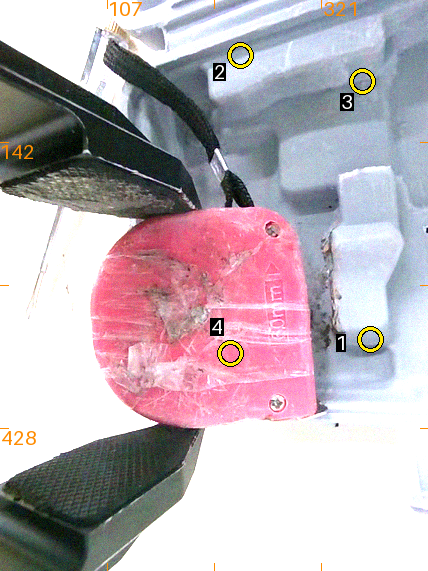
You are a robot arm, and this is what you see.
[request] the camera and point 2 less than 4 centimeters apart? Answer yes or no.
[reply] no
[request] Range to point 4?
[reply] Maybe 8.7 centimeters.
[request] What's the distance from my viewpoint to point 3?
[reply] The depth is 9.7 centimeters.
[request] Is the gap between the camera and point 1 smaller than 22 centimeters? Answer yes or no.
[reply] yes
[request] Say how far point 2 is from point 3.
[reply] It's about 3.6 centimeters.
